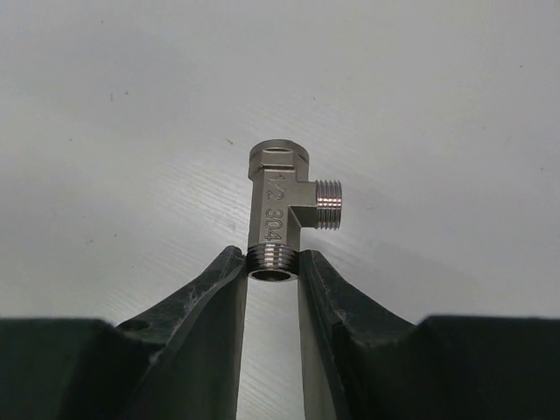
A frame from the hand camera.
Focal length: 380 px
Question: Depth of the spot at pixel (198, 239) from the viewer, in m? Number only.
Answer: 0.249

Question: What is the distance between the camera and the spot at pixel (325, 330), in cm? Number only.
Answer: 7.4

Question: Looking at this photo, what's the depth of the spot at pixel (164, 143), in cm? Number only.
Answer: 26.6

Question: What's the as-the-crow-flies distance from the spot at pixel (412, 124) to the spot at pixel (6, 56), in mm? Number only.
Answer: 314

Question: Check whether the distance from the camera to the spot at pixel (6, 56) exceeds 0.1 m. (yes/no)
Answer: yes

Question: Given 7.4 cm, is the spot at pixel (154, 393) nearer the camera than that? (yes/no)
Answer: yes

